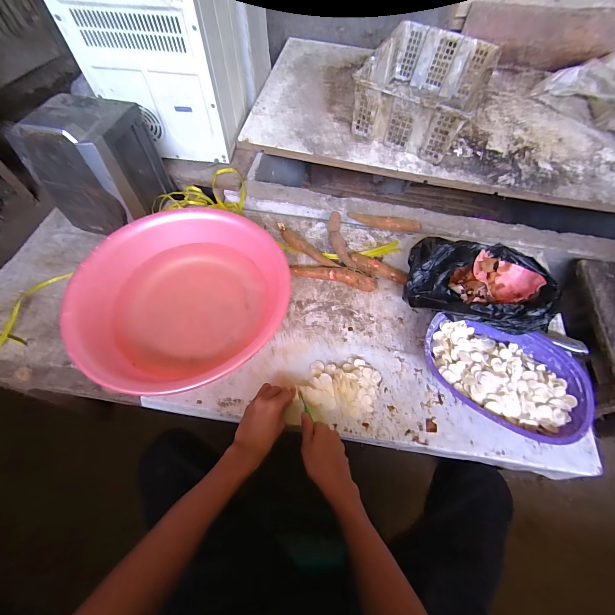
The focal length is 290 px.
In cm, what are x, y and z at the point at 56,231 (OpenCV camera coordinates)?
(-68.0, -20.5, 79.6)

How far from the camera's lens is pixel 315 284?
73.0cm

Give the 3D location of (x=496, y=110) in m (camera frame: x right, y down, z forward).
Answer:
(0.695, -0.726, 1.085)

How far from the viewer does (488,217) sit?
66.16 inches

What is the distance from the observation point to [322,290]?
2.366 feet

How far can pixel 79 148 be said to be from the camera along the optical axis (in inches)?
23.38

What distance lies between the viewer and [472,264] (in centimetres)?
63.5

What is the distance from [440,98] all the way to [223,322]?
1.176m

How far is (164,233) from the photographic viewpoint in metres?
0.678

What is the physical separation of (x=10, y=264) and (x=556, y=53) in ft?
6.774

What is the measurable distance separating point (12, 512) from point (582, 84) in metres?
2.367

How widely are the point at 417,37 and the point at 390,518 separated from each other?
164.2 cm

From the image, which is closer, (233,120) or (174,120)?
(174,120)

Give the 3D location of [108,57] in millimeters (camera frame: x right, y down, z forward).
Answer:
(-466, -584, 688)

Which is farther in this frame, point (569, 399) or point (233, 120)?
point (233, 120)

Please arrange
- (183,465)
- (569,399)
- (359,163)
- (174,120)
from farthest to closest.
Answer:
(359,163)
(174,120)
(183,465)
(569,399)

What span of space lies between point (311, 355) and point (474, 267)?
15.62 inches

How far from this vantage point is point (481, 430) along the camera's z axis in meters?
0.572

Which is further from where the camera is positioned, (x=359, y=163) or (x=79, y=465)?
(x=79, y=465)

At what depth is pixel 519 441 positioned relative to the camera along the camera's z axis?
564 mm

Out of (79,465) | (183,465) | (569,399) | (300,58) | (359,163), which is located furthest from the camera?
(300,58)

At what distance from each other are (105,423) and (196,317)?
32.49 inches

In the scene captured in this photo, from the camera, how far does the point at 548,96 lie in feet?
3.644
